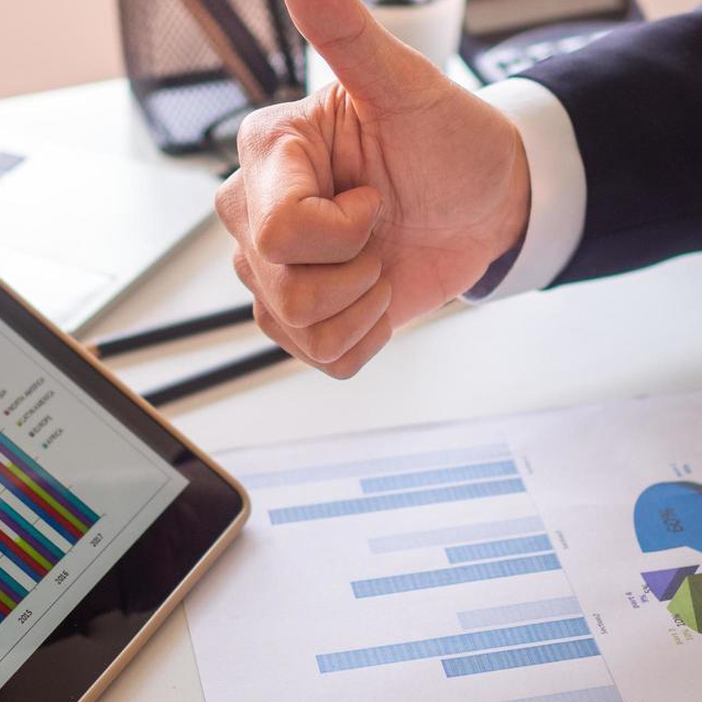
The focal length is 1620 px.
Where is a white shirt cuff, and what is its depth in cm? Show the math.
Pixel: (543, 190)
Edges: (533, 287), (545, 87)
Apparent size = √((545 - 533)² + (287 - 87)²) = 200 px
Physical size ≈ 6.7 cm
Distance = focal length · physical size / apparent size = 1620 · 6.7 / 200 = 54.3 cm
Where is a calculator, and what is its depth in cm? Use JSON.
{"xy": [539, 11], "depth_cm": 70.7}
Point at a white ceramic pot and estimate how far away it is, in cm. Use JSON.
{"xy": [412, 23], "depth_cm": 63.5}
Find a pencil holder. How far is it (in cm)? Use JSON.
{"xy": [207, 6], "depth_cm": 61.6}
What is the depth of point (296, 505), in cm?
48.3
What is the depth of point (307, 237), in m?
0.447
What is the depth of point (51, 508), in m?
0.450
